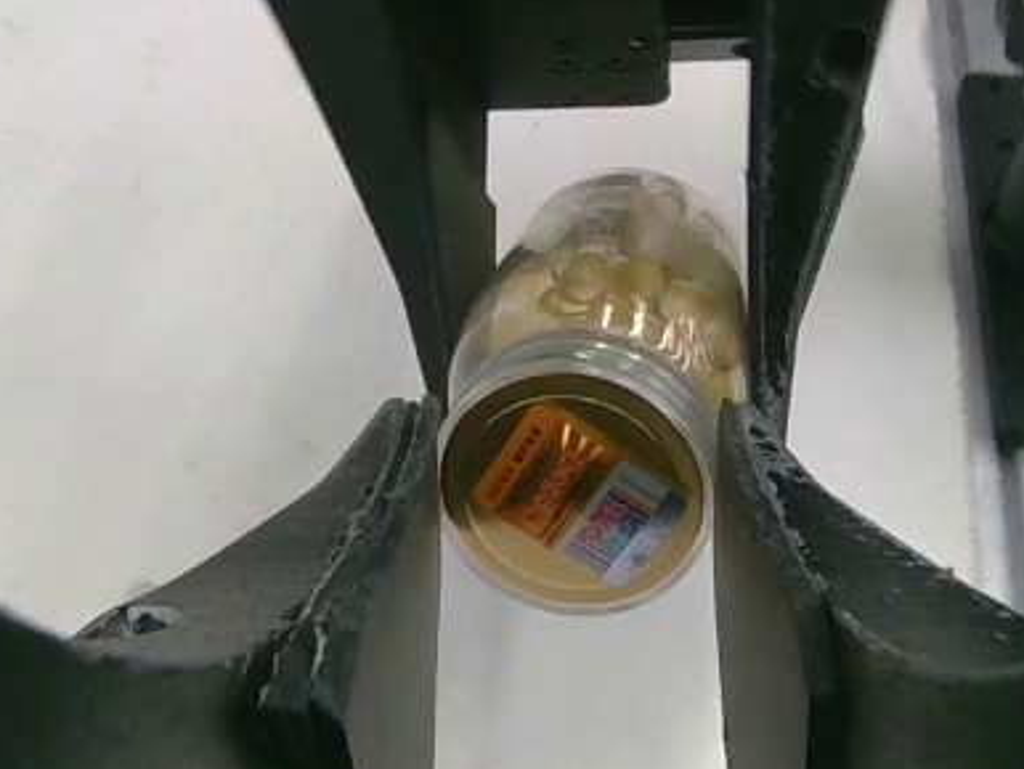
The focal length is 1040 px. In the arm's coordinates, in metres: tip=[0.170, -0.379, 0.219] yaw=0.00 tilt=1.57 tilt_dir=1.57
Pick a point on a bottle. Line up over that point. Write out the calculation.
Bottle: pixel (600, 351)
Where the gripper would land: (588, 427)
Error right in the picture: about 0.002 m
Error up in the picture: about 0.006 m
Picture right, in the arm's axes = (cos(yaw), sin(yaw)) = (cos(0.00), sin(0.00)) = (1.000, 0.000)
Picture up, in the arm's axes = (-sin(yaw), cos(yaw)) = (0.000, 1.000)
Move = error right * picture right + error up * picture up = 0.002 * (1.000, 0.000) + 0.006 * (0.000, 1.000) = (0.002, 0.006) m
Target = tip + move = (0.170, -0.379) + (0.002, 0.006) = (0.172, -0.373) m
Distance to move = sqrt(0.002^2 + 0.006^2) = 0.006 m
Lined up before the move (within 0.02 m)? 0.006 < 0.02, so yes
